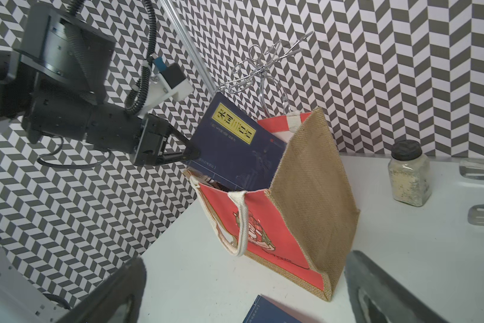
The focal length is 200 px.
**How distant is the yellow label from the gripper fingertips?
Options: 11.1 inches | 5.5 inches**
11.1 inches

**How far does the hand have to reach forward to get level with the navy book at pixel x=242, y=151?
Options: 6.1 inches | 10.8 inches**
10.8 inches

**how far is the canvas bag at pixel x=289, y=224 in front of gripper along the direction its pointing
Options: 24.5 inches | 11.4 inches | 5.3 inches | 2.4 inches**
5.3 inches

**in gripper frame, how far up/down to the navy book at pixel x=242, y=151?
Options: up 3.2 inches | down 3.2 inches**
down 3.2 inches

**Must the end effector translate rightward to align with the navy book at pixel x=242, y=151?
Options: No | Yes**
Yes

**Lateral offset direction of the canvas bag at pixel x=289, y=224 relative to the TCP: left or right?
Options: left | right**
right

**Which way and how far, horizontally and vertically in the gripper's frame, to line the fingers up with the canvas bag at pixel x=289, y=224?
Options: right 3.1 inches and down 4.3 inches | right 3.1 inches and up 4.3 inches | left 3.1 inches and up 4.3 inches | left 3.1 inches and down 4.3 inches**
right 3.1 inches and down 4.3 inches

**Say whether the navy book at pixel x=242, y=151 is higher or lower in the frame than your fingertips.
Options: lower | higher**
higher

